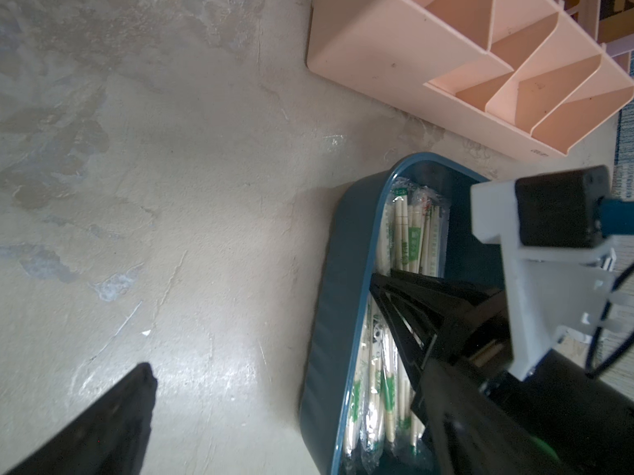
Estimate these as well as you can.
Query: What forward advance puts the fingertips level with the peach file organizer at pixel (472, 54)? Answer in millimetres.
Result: roughly 131 millimetres
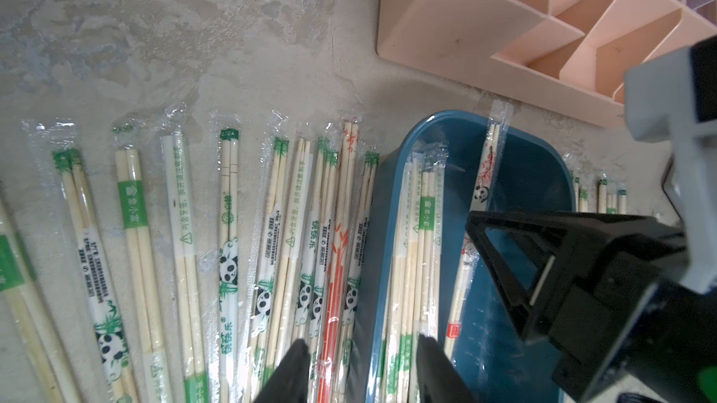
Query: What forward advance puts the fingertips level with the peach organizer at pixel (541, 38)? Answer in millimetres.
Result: roughly 194 millimetres
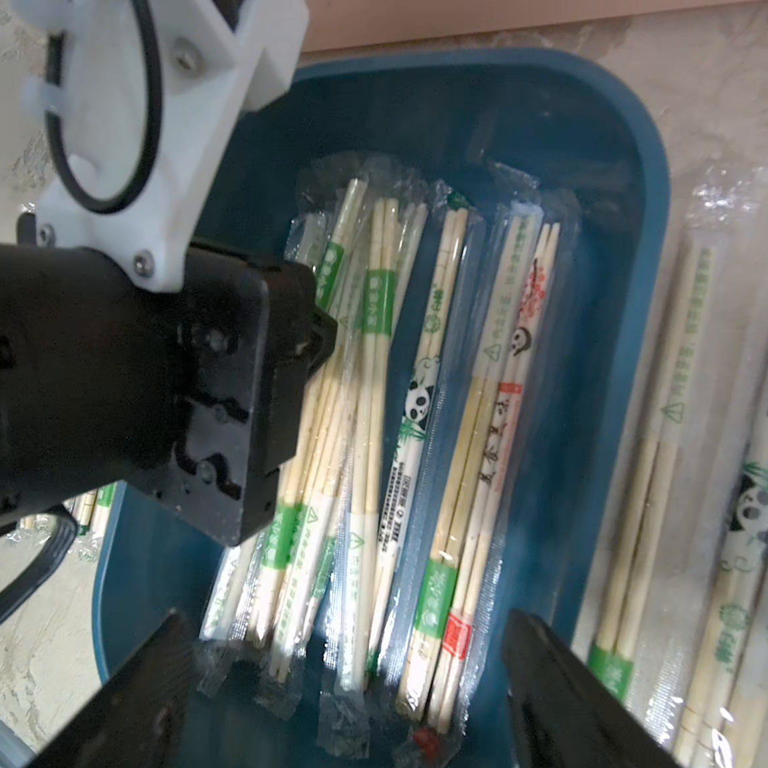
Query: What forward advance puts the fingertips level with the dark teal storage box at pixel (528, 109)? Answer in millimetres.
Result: roughly 109 millimetres
